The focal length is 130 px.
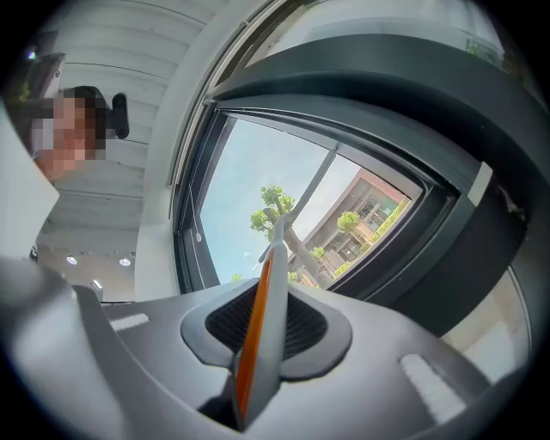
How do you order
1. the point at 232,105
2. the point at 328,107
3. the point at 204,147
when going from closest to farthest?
the point at 328,107 < the point at 232,105 < the point at 204,147

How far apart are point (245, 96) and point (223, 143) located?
0.31 meters

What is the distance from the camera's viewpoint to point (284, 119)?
0.19m

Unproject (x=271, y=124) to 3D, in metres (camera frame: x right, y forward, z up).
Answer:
(0.000, 0.258, 0.210)

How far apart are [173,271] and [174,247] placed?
164mm

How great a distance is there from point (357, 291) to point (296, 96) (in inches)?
9.33

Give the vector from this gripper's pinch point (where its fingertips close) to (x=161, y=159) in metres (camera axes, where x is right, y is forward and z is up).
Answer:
(-1.100, 0.894, 0.624)

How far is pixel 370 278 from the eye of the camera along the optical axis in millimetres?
93

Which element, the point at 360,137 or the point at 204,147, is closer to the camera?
the point at 360,137

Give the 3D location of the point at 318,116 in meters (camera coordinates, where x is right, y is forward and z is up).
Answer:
(0.051, 0.117, 0.109)

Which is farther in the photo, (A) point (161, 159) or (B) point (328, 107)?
(A) point (161, 159)

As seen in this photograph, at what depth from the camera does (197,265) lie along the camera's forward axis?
660 mm

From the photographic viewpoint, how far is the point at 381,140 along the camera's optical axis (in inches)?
3.08

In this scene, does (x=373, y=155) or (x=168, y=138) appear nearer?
(x=373, y=155)

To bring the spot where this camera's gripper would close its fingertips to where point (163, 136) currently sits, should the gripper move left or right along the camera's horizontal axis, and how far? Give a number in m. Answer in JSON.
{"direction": "left", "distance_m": 1.018}

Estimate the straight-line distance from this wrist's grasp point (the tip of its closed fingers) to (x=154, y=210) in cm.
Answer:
119.6

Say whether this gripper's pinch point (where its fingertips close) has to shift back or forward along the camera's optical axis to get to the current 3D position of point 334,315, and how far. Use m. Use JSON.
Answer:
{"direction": "back", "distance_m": 0.056}

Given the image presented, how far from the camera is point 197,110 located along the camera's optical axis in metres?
0.52

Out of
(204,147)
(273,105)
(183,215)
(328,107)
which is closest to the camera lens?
(328,107)

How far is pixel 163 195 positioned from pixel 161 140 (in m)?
0.54

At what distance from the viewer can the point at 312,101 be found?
0.12 metres

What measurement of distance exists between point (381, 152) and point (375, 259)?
96mm

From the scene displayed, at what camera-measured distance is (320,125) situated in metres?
0.13

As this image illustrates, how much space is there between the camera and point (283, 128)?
241 millimetres

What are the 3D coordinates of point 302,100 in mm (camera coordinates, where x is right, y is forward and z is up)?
(37, 128, 144)

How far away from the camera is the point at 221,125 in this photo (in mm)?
504

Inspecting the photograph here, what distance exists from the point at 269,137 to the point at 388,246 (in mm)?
338
